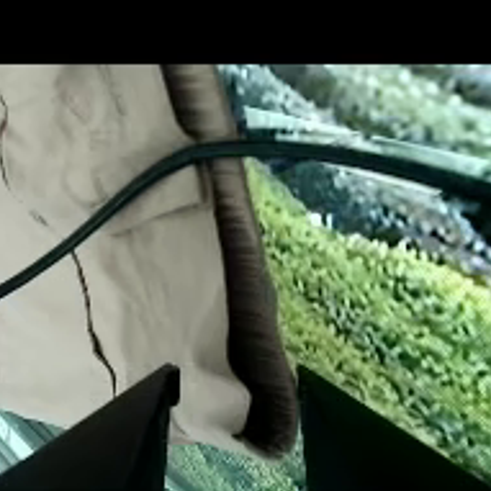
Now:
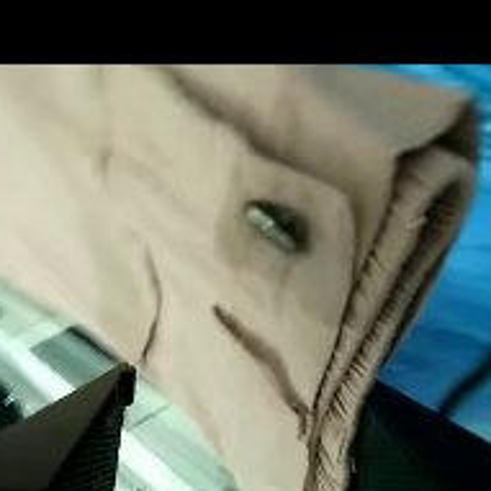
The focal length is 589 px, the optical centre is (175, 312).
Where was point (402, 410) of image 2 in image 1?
on the gripper
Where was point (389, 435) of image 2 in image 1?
on the gripper
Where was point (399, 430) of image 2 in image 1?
on the gripper
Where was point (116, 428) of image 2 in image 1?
on the gripper
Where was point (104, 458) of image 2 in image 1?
on the gripper
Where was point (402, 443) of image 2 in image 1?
on the gripper
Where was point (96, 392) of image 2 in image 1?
on the gripper
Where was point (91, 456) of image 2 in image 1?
on the gripper
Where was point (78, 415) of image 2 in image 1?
on the gripper
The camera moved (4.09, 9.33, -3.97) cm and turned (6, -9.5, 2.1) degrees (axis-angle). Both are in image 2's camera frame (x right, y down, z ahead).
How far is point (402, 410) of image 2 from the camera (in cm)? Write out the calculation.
In image 1: it moves with the camera, so can't triangulate
Depth by eye ≈ 13.3 cm
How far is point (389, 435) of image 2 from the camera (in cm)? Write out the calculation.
In image 1: it moves with the camera, so can't triangulate
Depth by eye ≈ 12.9 cm
